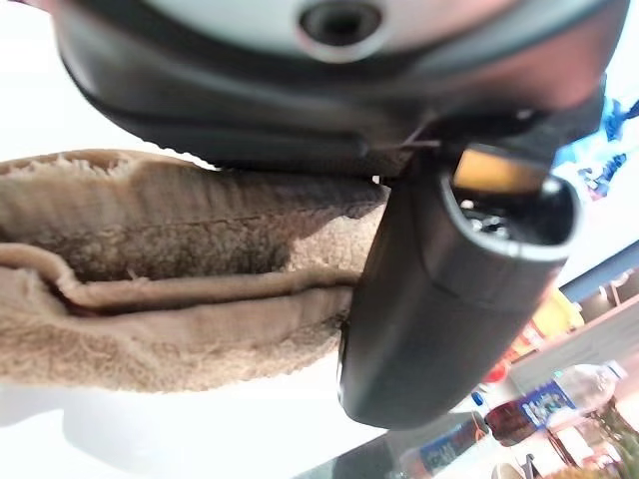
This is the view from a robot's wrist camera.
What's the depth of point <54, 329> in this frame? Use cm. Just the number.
7.6
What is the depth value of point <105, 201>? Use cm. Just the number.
7.3
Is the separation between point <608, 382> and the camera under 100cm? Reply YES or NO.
YES
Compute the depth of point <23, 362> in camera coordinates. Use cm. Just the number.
7.6
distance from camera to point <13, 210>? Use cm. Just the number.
7.2
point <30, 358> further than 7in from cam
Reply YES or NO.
NO
